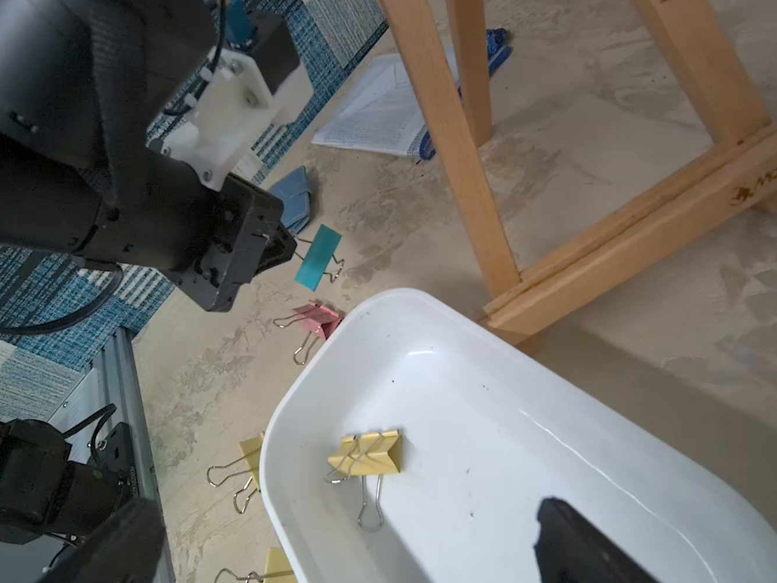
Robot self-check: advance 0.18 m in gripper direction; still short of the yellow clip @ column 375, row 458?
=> nope
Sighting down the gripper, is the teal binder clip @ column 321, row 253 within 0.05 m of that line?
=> yep
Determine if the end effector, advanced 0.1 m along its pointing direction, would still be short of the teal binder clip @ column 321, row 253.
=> yep
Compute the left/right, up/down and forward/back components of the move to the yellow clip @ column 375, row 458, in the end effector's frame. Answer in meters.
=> right: 0.018 m, down: 0.126 m, forward: 0.137 m
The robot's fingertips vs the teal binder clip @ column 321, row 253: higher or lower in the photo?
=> lower
